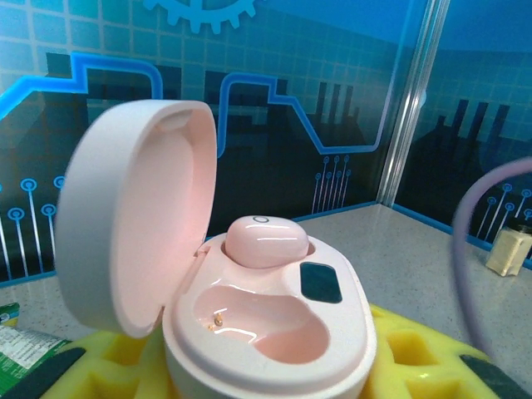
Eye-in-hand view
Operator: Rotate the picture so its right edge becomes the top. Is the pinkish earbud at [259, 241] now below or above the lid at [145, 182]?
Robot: above
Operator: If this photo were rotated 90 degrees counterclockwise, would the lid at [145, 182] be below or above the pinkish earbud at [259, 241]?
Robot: below
